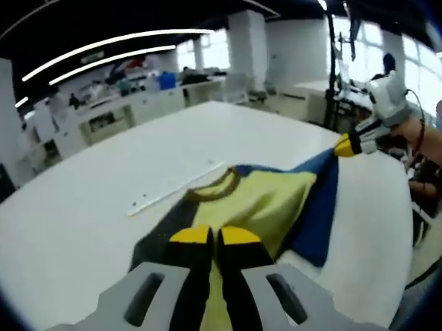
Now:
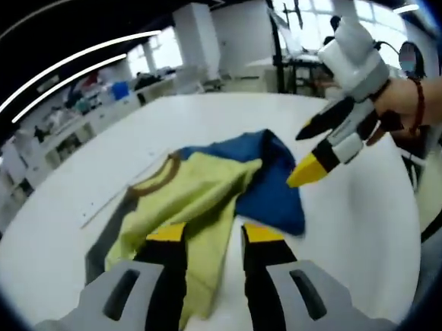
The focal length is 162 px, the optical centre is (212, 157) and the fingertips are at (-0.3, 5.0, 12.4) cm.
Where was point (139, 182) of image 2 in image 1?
[199, 187]
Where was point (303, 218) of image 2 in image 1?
[326, 251]
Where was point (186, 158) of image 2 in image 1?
[246, 175]
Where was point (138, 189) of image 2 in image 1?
[199, 194]
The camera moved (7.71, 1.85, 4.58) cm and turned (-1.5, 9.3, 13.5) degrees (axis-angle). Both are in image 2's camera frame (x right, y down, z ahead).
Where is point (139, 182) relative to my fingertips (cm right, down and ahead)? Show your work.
Match in image 1: (199, 187)
Lens distortion: too large to triangulate
Depth by eye: about 30.8 cm
Right of the camera: about -15.1 cm
Down from the camera: about 5.1 cm
From the fingertips = (right, down, depth) - fingertips = (-15.1, 5.1, 30.8) - (-0.3, 5.0, 12.4) = (-14.8, 0.1, 18.4) cm
Between the fingers? no
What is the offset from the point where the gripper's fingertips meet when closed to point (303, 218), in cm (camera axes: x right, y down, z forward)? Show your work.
Match in image 1: (326, 251)
Lens distortion: too large to triangulate
Depth by eye: about 16.6 cm
Right of the camera: about 11.1 cm
Down from the camera: about 7.4 cm
From the fingertips = (right, down, depth) - fingertips = (11.1, 7.4, 16.6) - (-0.3, 5.0, 12.4) = (11.4, 2.4, 4.2) cm
Between the fingers? no
